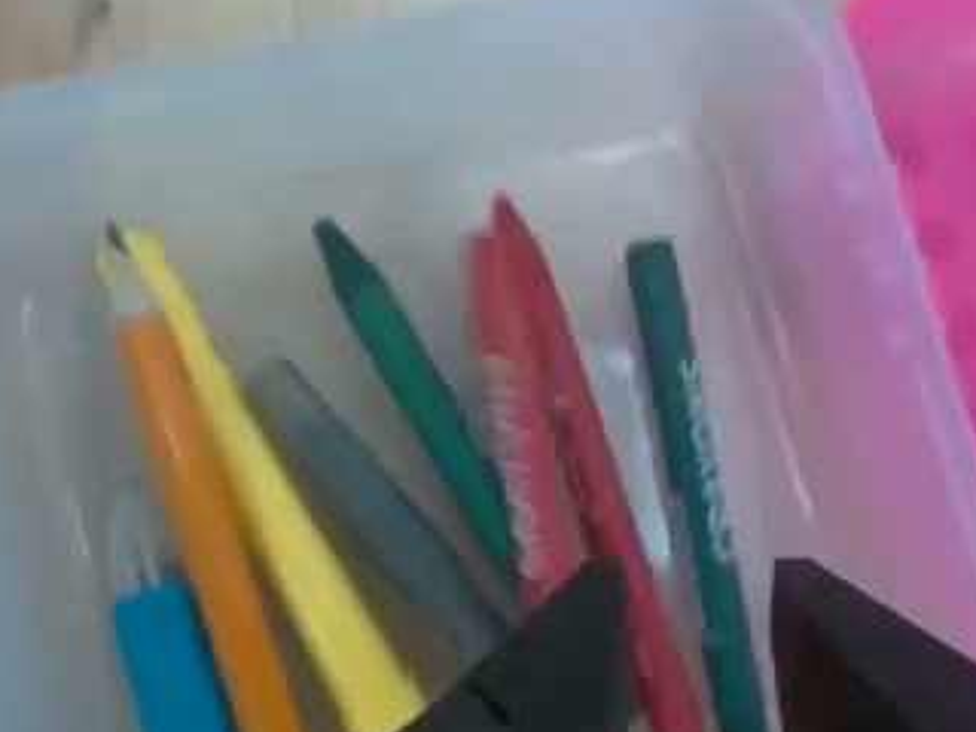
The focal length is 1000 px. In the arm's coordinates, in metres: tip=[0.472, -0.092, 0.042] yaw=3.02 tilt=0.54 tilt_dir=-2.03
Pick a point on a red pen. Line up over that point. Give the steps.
Red pen: pixel (669, 699)
Spot straight below the gripper: (613, 589)
Gap right in the picture ≈ 0.007 m
Gap up in the picture ≈ -0.016 m
Picture right, in the arm's axes = (cos(yaw), sin(yaw)) = (cos(3.02), sin(3.02)) = (-0.993, 0.121)
Picture up, in the arm's axes = (-sin(yaw), cos(yaw)) = (-0.121, -0.993)
Move = gap right · picture right + gap up · picture up = 0.007 · (-0.993, 0.121) + (-0.016) · (-0.121, -0.993) = (-0.005, 0.017) m
New position = tip + move = (0.472, -0.092) + (-0.005, 0.017) = (0.467, -0.075) m
Distance to move = √((-0.005)² + 0.017²) = 0.018 m
Lined up before the move (within 0.02 m)? 0.018 < 0.02, so yes
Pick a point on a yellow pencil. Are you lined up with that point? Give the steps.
Yellow pencil: pixel (376, 693)
Spot straight below the gripper: (613, 589)
Gap right in the picture ≈ -0.036 m
Gap up in the picture ≈ -0.014 m
Picture right, in the arm's axes = (cos(yaw), sin(yaw)) = (cos(3.02), sin(3.02)) = (-0.993, 0.121)
Picture up, in the arm's axes = (-sin(yaw), cos(yaw)) = (-0.121, -0.993)
Move = gap right · picture right + gap up · picture up = -0.036 · (-0.993, 0.121) + (-0.014) · (-0.121, -0.993) = (0.037, 0.010) m
New position = tip + move = (0.472, -0.092) + (0.037, 0.010) = (0.509, -0.082) m
Distance to move = √(0.037² + 0.010²) = 0.038 m
Lined up (within 0.02 m)? 0.038 ≥ 0.02, so no
